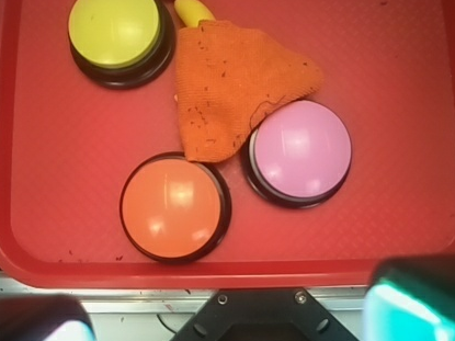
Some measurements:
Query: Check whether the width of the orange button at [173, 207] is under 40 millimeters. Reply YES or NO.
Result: NO
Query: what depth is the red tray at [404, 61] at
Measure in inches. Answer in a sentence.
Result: The estimated depth of the red tray at [404, 61] from the camera is 12.4 inches.
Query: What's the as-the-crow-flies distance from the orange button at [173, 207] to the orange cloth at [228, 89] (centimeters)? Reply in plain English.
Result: Straight-line distance, the orange button at [173, 207] to the orange cloth at [228, 89]: 9.7 centimeters.
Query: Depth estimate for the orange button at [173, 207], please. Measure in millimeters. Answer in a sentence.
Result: From the viewpoint of this photo, the orange button at [173, 207] is 270 millimeters away.
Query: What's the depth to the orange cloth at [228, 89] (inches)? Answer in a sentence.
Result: Measured from the camera, the orange cloth at [228, 89] is 10.6 inches away.
